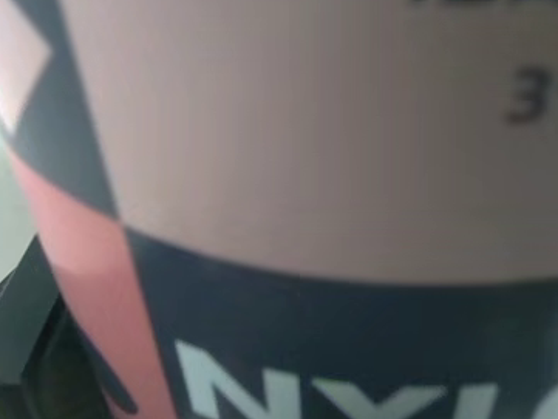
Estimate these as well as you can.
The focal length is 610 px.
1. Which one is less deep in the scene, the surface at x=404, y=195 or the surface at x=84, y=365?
the surface at x=404, y=195
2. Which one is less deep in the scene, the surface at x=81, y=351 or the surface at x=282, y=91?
the surface at x=282, y=91
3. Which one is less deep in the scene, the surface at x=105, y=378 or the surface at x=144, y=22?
the surface at x=144, y=22
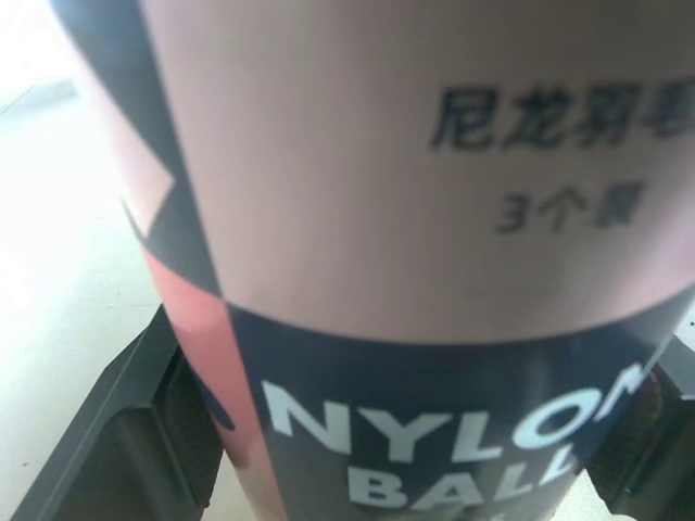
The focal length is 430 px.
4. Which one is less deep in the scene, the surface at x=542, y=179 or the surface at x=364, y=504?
the surface at x=542, y=179
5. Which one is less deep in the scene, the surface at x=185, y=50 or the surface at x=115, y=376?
the surface at x=185, y=50
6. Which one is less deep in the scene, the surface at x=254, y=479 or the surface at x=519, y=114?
the surface at x=519, y=114
